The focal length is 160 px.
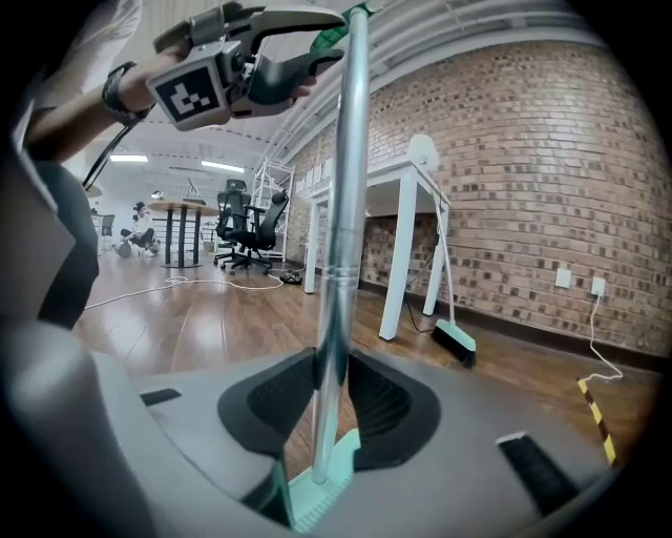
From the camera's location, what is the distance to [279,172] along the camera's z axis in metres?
2.74

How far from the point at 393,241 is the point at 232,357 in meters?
1.24

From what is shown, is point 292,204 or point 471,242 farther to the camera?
point 292,204

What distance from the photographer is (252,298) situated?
89.6cm

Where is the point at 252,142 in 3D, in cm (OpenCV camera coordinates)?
(-200.0, -299.8, 289.0)

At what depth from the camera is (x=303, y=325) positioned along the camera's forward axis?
679 millimetres

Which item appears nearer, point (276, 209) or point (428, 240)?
point (428, 240)

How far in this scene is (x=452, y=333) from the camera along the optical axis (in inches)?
20.00

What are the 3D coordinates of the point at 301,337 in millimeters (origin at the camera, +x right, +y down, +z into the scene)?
(-134, 271, 574)

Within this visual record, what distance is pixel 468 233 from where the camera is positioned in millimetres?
784

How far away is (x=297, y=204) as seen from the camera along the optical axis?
101.49 inches

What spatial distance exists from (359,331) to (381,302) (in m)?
0.52

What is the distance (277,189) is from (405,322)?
9.723 ft

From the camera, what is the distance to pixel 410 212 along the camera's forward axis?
1.783 feet

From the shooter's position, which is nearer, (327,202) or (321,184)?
(327,202)

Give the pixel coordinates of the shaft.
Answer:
(341, 211)

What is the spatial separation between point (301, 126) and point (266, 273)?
8.702 ft

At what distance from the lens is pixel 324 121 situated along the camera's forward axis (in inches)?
77.80
